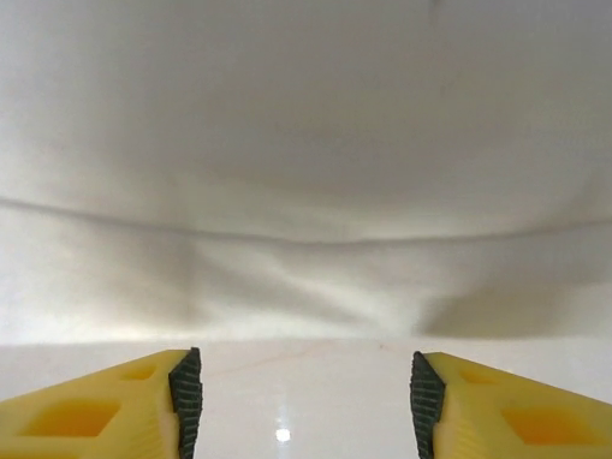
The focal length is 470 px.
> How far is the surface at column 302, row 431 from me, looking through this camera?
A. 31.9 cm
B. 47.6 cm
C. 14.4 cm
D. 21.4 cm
C
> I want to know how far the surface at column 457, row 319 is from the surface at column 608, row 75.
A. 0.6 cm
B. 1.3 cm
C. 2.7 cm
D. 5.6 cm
D
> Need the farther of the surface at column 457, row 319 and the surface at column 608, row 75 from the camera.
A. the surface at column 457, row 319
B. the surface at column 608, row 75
A
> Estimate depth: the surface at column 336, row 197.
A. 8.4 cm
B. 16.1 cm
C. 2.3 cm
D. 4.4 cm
A
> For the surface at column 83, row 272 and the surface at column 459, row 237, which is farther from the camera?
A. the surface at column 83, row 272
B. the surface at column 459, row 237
A
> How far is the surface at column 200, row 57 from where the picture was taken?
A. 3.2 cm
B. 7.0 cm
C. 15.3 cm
B
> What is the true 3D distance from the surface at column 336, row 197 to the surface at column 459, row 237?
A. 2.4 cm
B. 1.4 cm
A
